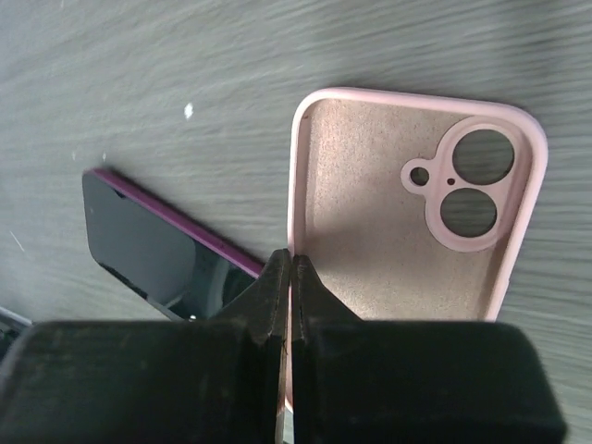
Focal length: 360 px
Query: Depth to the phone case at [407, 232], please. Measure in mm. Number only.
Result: 123
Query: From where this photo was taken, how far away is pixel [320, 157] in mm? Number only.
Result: 132
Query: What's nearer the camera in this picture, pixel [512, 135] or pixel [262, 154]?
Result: pixel [512, 135]
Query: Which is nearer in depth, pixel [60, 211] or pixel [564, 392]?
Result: pixel [564, 392]
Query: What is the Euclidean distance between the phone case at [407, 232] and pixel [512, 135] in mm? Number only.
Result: 43
